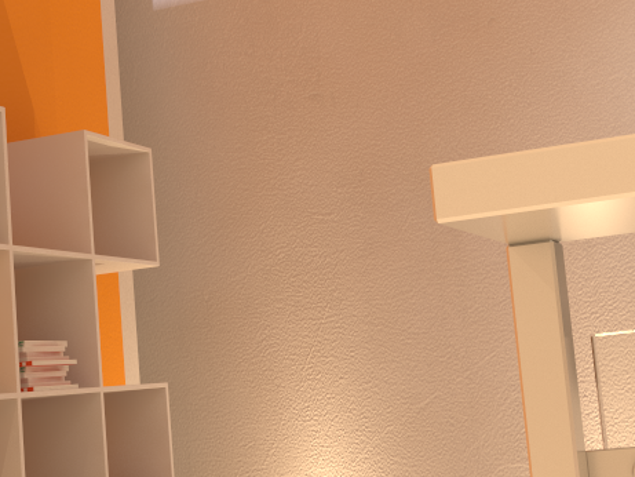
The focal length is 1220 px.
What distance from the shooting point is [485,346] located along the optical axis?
454 cm

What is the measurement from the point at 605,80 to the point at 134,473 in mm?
2168

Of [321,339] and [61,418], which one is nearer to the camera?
[61,418]

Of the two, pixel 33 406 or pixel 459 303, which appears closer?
pixel 33 406

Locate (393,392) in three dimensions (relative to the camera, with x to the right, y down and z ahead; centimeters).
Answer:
(29, 59, 467)

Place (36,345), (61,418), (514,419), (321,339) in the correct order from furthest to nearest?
(321,339) > (514,419) > (61,418) > (36,345)

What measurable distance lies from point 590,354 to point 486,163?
12.9 ft

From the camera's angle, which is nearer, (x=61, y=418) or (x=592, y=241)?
(x=61, y=418)

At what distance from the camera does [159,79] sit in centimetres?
518

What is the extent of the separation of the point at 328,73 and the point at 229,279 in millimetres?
915

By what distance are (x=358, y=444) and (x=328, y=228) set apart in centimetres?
85

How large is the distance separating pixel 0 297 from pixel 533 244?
9.43ft

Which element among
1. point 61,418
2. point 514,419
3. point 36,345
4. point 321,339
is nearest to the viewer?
point 36,345

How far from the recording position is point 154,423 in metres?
4.09

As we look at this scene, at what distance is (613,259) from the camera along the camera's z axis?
4.38 m

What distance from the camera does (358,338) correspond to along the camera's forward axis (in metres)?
4.74

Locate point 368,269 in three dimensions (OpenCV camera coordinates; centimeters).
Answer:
(20, 12, 475)

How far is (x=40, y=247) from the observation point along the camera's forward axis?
12.7 feet

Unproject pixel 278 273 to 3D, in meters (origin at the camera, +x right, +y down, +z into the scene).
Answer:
(-0.15, 0.14, 4.90)

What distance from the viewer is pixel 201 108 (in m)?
5.10

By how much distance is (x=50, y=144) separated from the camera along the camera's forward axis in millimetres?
3883

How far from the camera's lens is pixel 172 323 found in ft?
16.6

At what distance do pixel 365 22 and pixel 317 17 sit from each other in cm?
21
